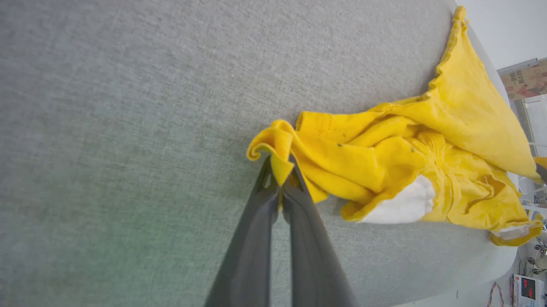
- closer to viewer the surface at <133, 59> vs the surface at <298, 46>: The surface at <133, 59>.
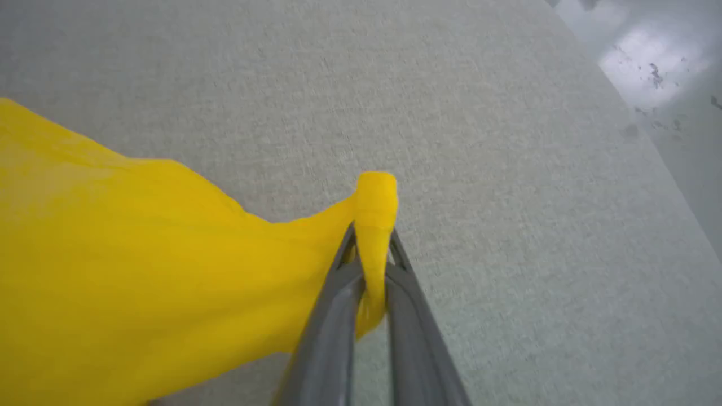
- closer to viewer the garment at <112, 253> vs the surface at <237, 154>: The garment at <112, 253>.
